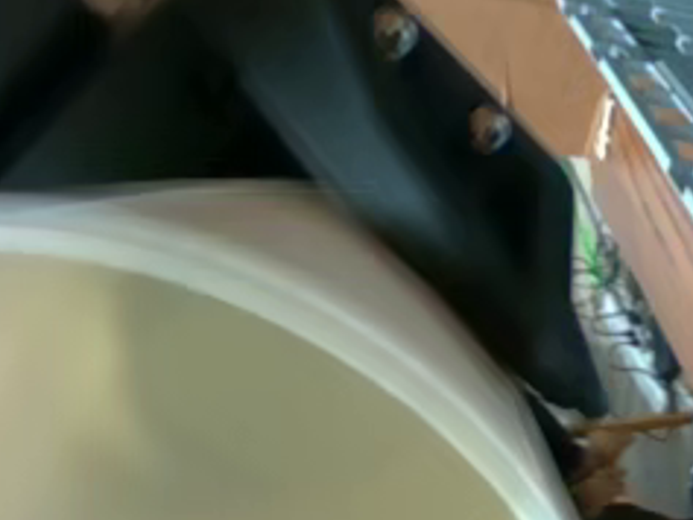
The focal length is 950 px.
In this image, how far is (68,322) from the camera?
0.110m

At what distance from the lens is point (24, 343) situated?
0.110m

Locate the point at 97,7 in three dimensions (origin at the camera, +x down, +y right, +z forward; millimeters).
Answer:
(-34, -33, 139)

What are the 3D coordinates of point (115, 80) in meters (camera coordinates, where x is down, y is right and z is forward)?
(-0.023, -0.029, 0.132)

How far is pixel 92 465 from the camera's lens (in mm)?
118

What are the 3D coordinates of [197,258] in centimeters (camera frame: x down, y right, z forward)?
(0.0, -1.1, 8.1)

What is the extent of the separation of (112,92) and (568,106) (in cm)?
85.4

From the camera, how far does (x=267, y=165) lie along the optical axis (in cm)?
13.6

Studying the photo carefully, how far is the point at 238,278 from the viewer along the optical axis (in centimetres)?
8.0

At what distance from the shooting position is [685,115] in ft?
1.753

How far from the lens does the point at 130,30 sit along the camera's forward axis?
132mm

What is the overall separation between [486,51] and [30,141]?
2.673 ft

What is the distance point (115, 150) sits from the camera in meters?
0.133

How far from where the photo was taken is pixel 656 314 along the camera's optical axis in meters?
0.735
